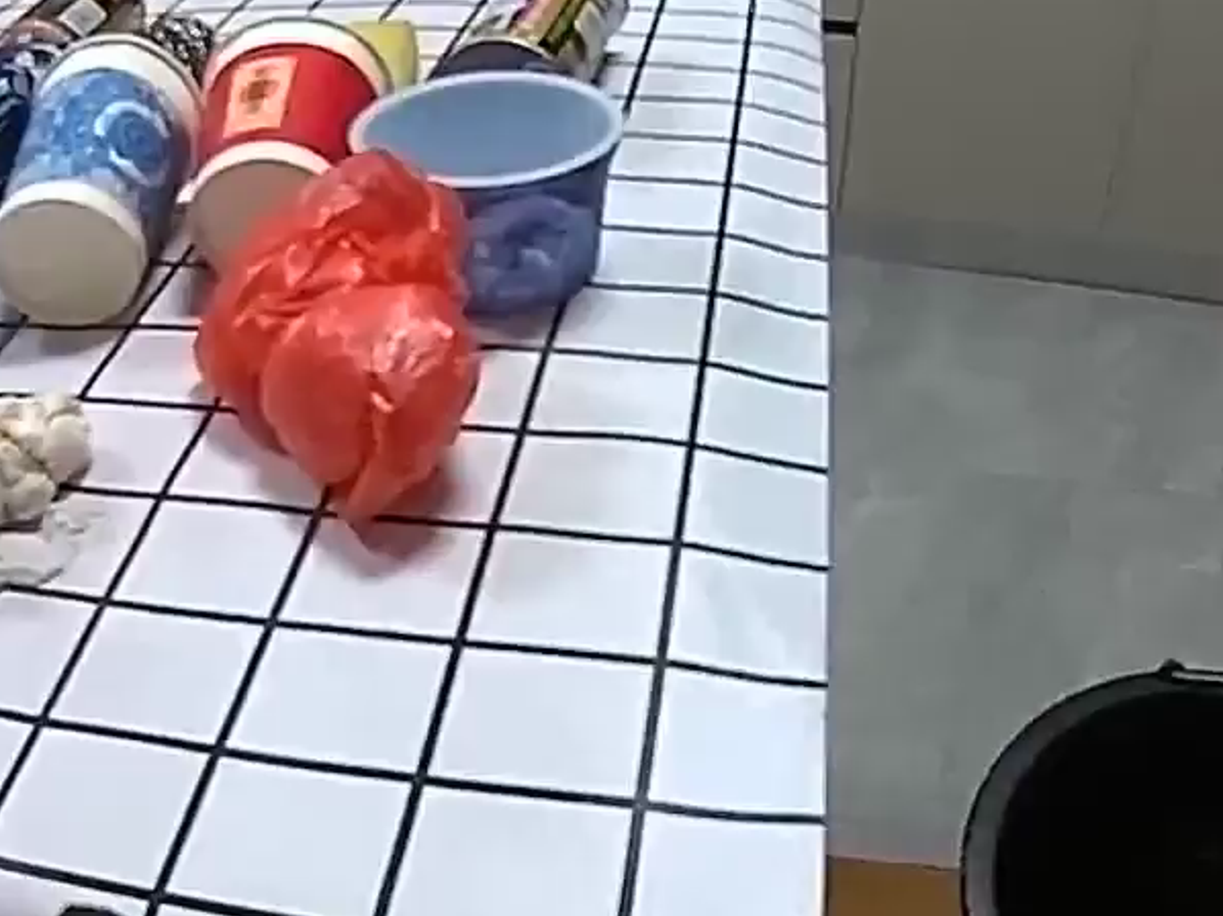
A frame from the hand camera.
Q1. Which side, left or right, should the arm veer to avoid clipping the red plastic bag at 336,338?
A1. right

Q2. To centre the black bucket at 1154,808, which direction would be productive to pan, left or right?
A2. right

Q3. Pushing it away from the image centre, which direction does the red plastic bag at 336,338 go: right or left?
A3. left

